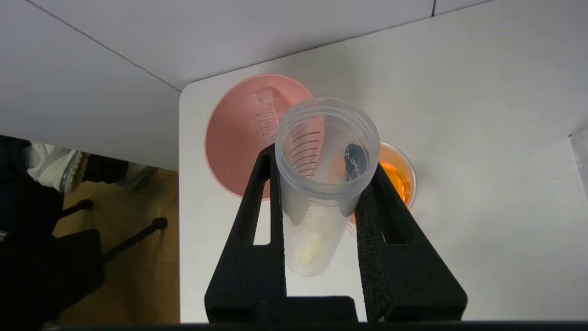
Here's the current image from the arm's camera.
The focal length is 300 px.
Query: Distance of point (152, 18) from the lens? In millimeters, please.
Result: 338 mm or so.
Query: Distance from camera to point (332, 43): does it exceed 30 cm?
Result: yes
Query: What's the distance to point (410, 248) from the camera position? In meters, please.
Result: That's 0.076 m.
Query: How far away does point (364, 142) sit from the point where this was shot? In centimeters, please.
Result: The depth is 10.7 cm.
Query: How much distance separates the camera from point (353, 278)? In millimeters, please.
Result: It's 354 mm away.
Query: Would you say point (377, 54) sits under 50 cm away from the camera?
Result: yes
